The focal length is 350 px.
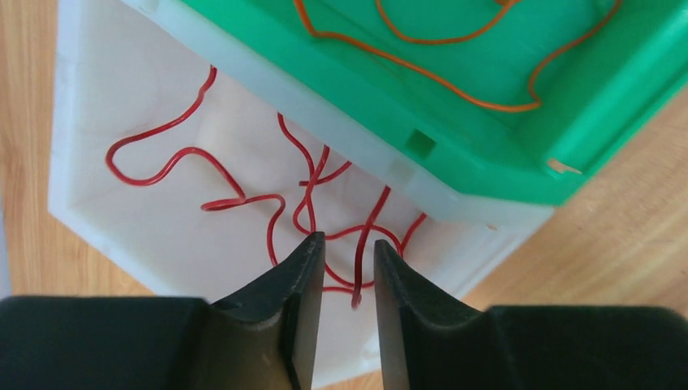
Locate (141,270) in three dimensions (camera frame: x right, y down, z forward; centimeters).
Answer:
(-9.3, 3.2, 15.5)

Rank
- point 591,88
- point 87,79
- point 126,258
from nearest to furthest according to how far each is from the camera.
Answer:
1. point 591,88
2. point 87,79
3. point 126,258

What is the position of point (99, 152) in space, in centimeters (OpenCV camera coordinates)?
(-11.0, -2.0, 15.1)

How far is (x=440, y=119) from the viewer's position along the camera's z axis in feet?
0.309

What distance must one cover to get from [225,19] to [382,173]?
0.196 ft

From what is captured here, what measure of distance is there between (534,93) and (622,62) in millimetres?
36

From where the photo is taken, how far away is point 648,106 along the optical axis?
10.5cm

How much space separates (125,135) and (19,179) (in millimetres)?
232

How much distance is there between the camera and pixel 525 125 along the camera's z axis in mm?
126

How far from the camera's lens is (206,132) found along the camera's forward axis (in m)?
0.208

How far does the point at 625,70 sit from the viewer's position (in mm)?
97

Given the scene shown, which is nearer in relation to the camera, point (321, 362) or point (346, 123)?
point (346, 123)

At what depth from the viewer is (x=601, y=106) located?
10.1 cm

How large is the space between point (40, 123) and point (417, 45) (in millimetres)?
286

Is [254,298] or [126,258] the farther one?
[126,258]

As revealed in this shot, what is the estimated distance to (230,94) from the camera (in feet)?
0.630

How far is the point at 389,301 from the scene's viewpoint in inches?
3.33
